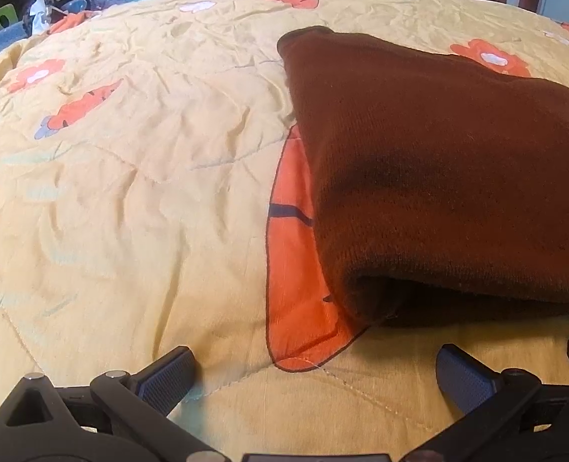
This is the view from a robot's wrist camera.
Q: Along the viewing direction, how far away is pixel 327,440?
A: 12.6 centimetres
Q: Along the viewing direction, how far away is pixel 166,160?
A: 24.5 centimetres
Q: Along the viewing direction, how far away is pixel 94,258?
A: 19.2 centimetres
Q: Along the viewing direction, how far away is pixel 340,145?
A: 18.8 centimetres
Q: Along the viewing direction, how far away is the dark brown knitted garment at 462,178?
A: 16.4 centimetres
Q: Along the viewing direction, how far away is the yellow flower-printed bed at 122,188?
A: 23.0 centimetres
